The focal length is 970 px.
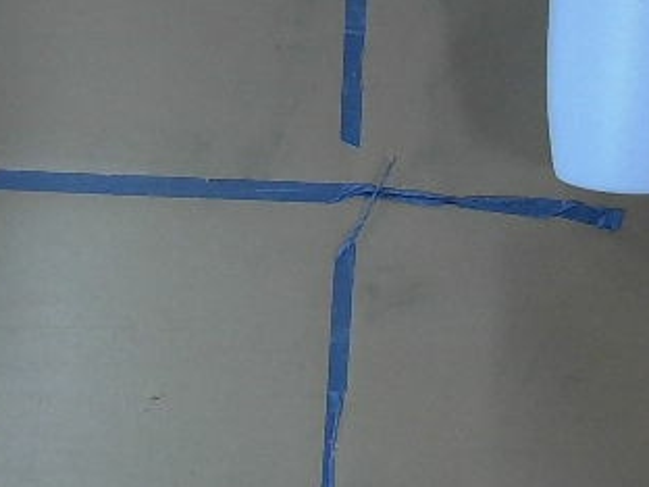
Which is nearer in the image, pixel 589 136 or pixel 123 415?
pixel 589 136

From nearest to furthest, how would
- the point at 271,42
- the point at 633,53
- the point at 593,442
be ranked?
the point at 633,53
the point at 271,42
the point at 593,442

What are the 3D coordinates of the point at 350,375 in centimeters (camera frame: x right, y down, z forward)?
(1.3, 6.7, 49.0)

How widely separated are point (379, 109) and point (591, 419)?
192 mm

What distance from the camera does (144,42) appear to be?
0.465 meters

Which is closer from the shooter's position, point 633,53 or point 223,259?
point 633,53

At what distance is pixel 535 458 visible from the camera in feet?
1.632

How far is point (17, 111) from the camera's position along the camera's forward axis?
1.539ft

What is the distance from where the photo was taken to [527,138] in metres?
0.474

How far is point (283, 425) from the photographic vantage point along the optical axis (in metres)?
0.494

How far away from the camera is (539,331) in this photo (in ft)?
1.599

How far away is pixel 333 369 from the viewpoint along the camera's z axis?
49.0 cm

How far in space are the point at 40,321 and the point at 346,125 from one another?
0.182 m

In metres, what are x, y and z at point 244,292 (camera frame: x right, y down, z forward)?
(-0.040, 0.025, 0.483)

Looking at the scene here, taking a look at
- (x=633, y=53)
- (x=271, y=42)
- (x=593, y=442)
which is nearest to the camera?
(x=633, y=53)

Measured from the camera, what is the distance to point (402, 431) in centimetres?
49.5

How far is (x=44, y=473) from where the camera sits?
1.631 ft

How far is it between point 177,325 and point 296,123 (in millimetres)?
117

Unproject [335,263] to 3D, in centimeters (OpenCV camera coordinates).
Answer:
(0.6, 1.0, 48.2)

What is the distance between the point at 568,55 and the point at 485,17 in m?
0.060

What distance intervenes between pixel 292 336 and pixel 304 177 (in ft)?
0.263

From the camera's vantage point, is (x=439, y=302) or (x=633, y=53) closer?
(x=633, y=53)

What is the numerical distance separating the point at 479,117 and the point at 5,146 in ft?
0.759
